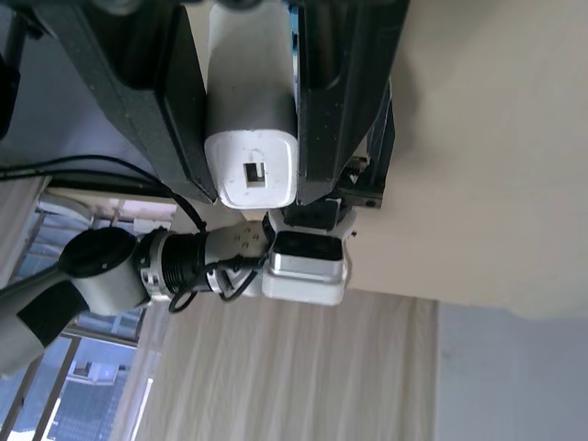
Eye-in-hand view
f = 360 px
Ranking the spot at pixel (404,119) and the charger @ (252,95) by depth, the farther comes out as the spot at pixel (404,119).
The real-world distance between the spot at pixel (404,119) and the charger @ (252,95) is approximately 0.187 metres.
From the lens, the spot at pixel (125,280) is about 0.322 metres away.
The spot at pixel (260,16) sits 0.096 metres from the camera.
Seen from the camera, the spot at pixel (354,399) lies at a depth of 1.212 metres.
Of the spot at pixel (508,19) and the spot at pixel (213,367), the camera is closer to the spot at pixel (508,19).
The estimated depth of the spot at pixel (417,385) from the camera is 1.244 metres.
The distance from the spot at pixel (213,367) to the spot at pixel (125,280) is 1.114 metres.
